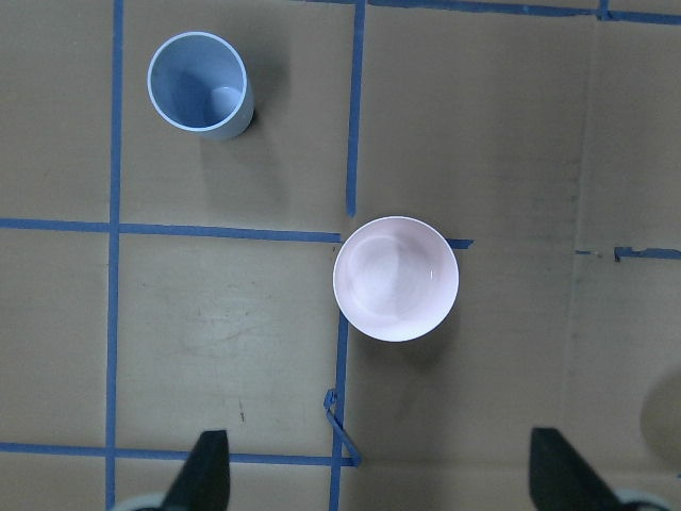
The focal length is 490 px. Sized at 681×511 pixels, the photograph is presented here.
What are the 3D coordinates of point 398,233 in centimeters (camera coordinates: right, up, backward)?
(5.3, 2.1, -49.2)

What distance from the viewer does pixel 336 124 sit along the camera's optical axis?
0.498 m

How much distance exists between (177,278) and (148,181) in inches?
4.03

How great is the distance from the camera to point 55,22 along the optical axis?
485mm

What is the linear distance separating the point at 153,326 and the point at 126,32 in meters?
0.297

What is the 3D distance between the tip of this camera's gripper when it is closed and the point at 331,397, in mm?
369

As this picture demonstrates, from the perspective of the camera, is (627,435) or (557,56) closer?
(557,56)

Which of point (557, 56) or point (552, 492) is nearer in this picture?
point (552, 492)

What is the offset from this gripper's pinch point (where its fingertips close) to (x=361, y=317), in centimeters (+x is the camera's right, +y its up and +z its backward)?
(0.4, -0.4, -32.7)

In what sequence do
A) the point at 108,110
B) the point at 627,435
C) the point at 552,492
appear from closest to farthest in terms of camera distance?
1. the point at 552,492
2. the point at 108,110
3. the point at 627,435

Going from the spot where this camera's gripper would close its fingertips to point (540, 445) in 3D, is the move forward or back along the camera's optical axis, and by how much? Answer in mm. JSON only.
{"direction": "back", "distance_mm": 22}

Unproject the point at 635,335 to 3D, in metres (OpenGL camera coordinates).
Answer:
(0.308, -0.086, -0.520)

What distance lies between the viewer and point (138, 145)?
49.6cm

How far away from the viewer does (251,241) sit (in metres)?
0.505

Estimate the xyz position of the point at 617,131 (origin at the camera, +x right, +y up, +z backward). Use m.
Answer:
(0.279, 0.126, -0.502)

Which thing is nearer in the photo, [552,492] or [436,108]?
[552,492]

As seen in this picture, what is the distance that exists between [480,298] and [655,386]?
0.214m

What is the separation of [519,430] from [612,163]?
29.6cm

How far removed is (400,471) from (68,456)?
0.353m

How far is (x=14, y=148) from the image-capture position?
0.493 metres

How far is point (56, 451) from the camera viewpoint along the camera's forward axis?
1.702 ft

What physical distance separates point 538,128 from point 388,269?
21.0cm

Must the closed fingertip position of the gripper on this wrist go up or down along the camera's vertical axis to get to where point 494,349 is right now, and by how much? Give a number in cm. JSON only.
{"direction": "down", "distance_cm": 4.1}

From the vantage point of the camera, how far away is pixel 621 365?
522 millimetres

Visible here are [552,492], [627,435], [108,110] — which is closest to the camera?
[552,492]

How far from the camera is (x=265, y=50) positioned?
1.614ft

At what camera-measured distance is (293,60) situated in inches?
19.40
